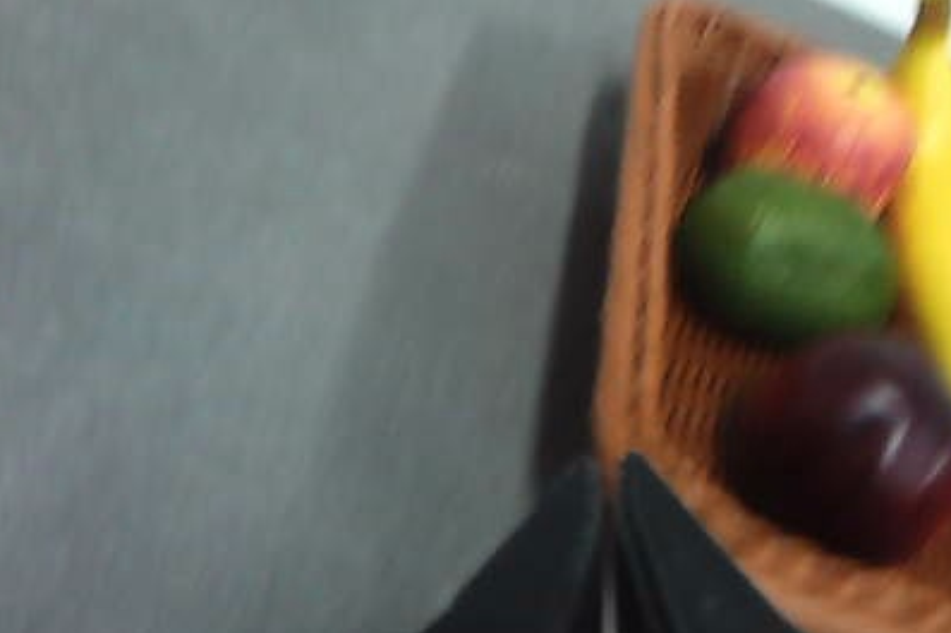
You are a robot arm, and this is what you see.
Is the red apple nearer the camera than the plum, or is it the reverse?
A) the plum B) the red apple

A)

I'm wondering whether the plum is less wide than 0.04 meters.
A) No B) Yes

A)

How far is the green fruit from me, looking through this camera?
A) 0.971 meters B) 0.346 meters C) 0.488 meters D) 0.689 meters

B)

